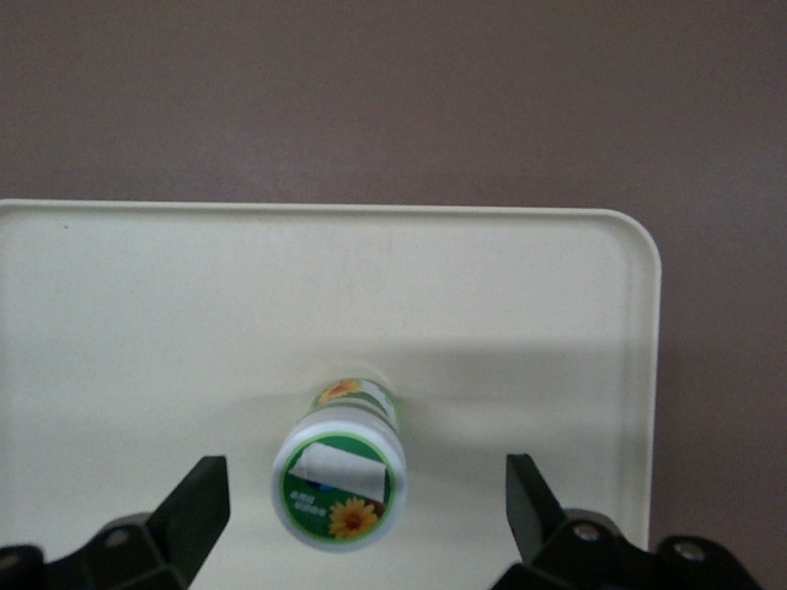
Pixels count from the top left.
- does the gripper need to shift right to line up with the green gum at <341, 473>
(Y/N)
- N
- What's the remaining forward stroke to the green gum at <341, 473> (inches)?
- 1 inch
